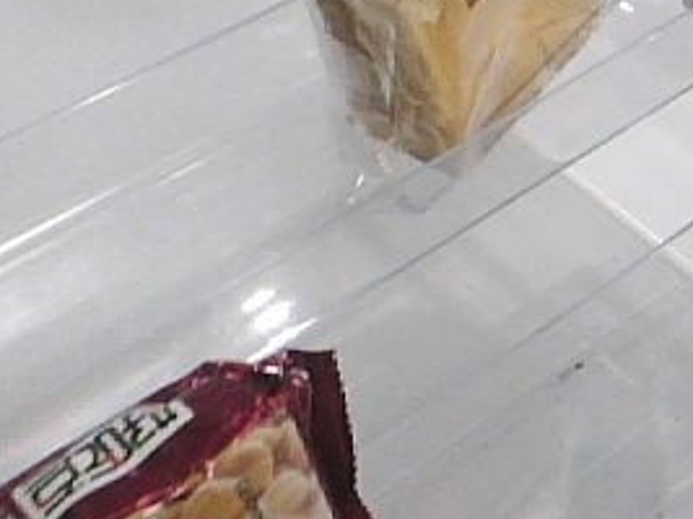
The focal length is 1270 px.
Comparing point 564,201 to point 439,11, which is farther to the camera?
point 564,201

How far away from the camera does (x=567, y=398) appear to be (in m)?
0.416

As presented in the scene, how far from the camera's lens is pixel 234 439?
0.269 meters

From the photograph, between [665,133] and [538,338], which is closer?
[538,338]

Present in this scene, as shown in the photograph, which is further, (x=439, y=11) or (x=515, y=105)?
(x=515, y=105)

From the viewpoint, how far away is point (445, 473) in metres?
0.402

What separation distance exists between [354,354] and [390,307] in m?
0.024

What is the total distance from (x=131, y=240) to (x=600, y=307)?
6.75 inches

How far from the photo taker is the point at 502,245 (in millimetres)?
465

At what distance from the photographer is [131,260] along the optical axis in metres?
0.470

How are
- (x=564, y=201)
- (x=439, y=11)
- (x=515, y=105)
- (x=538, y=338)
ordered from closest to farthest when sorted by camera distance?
(x=439, y=11)
(x=515, y=105)
(x=538, y=338)
(x=564, y=201)

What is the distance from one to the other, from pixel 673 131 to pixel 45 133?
0.805ft

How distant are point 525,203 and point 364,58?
16.5 centimetres

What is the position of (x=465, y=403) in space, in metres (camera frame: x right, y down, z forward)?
(0.039, 0.048, 0.419)

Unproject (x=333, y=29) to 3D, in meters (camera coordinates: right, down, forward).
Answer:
(-0.003, -0.059, 0.334)

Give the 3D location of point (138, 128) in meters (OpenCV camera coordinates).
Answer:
(-0.080, -0.051, 0.517)

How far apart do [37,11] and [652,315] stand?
29.9 centimetres

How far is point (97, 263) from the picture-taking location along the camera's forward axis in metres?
0.470

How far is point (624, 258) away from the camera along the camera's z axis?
45.5cm

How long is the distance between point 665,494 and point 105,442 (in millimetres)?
192

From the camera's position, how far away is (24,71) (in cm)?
54.7

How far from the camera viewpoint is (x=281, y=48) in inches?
21.42

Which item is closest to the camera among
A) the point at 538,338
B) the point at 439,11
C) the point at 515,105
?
the point at 439,11
